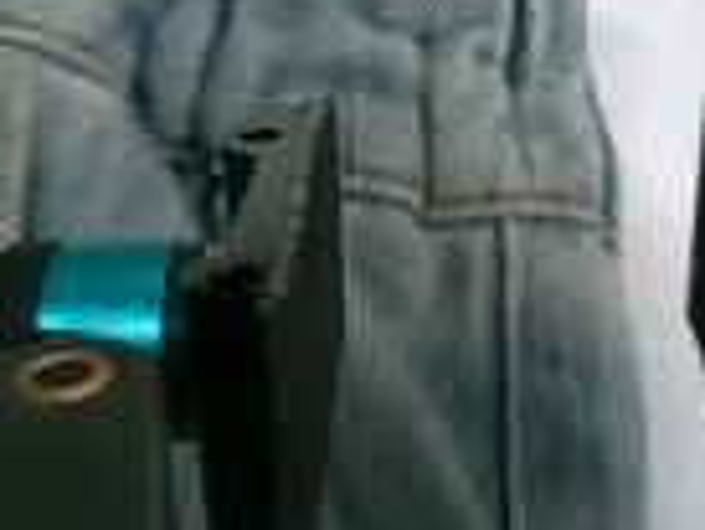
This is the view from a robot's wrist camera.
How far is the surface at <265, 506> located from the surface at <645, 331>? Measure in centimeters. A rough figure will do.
7 cm.
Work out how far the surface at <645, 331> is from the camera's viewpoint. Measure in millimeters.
141 mm.
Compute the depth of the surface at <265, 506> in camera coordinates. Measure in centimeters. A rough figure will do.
8 cm.
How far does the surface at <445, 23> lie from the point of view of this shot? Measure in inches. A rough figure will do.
6 in.
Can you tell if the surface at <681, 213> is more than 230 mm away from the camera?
No.
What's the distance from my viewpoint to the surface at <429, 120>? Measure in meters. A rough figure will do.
0.14 m.
